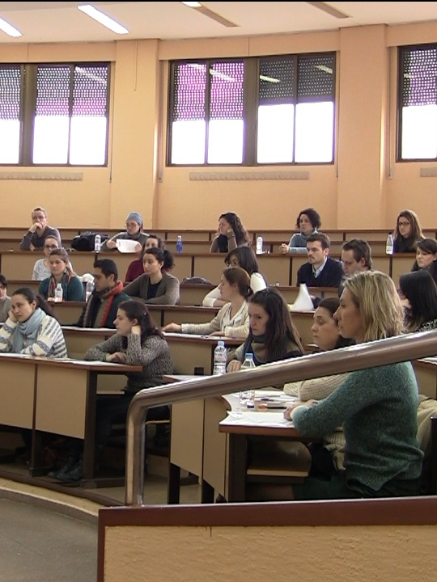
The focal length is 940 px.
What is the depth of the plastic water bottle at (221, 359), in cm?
564.8
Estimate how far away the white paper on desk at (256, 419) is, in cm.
351.4
